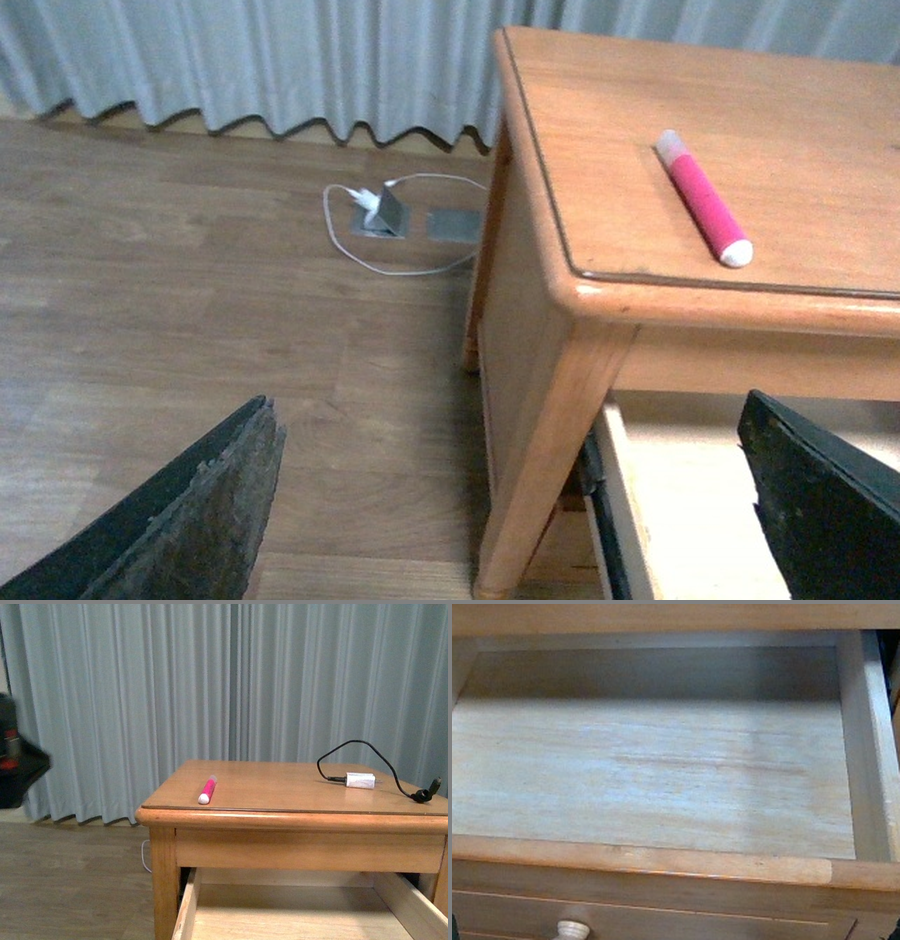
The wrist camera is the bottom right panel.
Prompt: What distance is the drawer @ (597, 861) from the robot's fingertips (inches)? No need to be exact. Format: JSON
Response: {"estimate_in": 6}

